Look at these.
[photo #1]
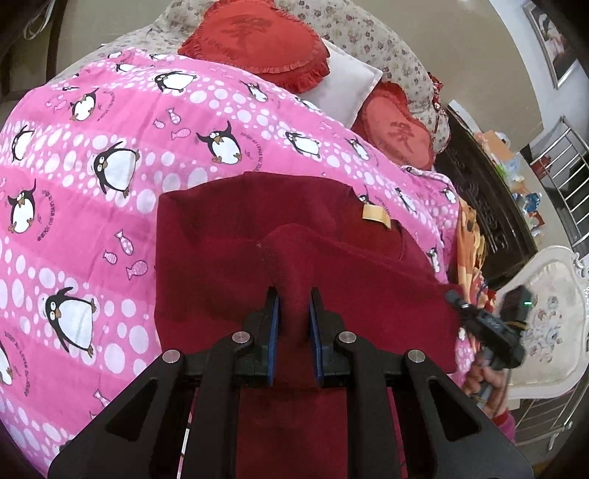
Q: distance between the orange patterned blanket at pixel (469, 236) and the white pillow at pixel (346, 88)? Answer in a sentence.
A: As the crow flies, the orange patterned blanket at pixel (469, 236) to the white pillow at pixel (346, 88) is 0.553 m.
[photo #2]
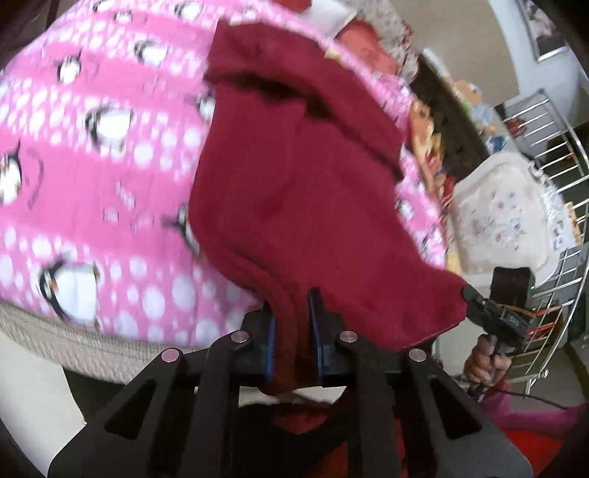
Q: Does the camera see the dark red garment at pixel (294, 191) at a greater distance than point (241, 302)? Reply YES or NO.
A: YES
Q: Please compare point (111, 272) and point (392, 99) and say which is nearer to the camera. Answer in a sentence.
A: Of point (111, 272) and point (392, 99), the one in front from the camera's view is point (111, 272).
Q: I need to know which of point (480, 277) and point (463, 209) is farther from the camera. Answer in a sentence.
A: Measured from the camera, the farther of point (480, 277) and point (463, 209) is point (463, 209).
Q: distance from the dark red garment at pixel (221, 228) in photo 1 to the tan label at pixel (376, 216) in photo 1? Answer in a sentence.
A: The direct distance between the dark red garment at pixel (221, 228) in photo 1 and the tan label at pixel (376, 216) in photo 1 works out to 0.168 m.
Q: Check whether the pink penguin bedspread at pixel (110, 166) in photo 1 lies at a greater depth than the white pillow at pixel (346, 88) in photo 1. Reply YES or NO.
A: NO
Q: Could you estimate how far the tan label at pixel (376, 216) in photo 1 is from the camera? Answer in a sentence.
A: The distance from the camera to the tan label at pixel (376, 216) in photo 1 is 0.246 m.
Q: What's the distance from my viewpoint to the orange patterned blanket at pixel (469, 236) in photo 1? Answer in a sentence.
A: The orange patterned blanket at pixel (469, 236) in photo 1 sits 0.444 m from the camera.
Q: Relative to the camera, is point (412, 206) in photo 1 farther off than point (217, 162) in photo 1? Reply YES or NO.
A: YES
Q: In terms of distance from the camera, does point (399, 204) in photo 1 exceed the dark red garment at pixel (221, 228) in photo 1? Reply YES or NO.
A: YES
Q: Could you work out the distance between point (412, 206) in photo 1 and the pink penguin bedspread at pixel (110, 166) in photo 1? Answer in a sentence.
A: The real-world distance between point (412, 206) in photo 1 and the pink penguin bedspread at pixel (110, 166) in photo 1 is approximately 0.405 m.
